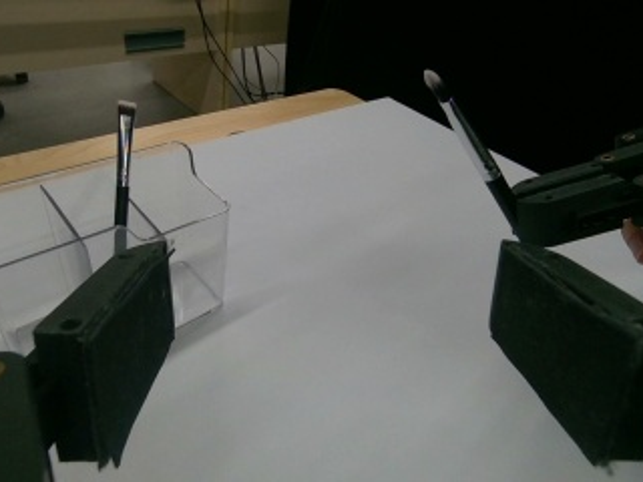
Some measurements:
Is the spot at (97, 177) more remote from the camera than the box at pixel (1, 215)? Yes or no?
yes

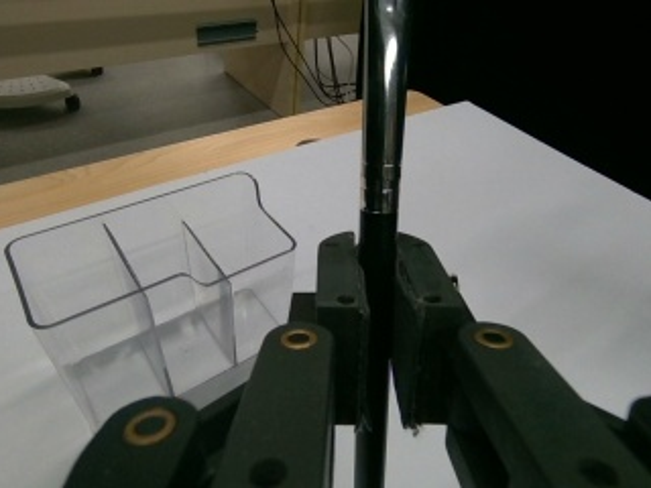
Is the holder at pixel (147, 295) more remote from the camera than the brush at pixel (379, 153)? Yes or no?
yes

